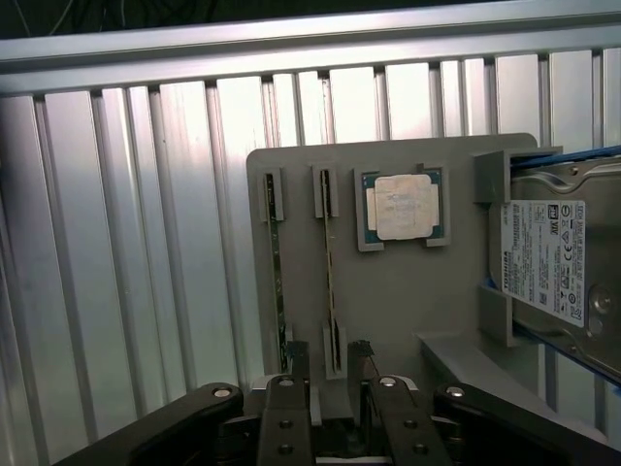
Camera distance of point 500,307? Answer in m.

0.252 meters

how far away is point 332,369 from the camera in this shot
Answer in m.

0.262 meters

Depth estimate for point 28,208, please. Answer in m.

0.271 meters

Along the viewing direction, how far away is point 55,407? Answer in m.

0.286 meters

